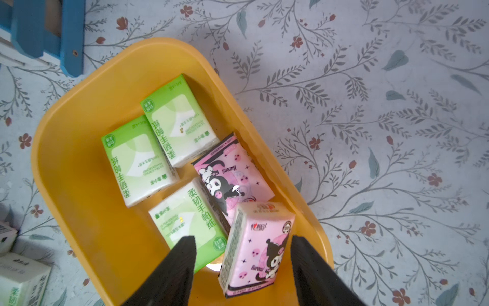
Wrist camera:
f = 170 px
If the hand keeps moving straight where it points, how far until the fingertips are level with the pink pack (metres)? -> 0.03m.
Is the gripper pointing at the pink pack tightly enough, meaning within 0.02m? -> No.
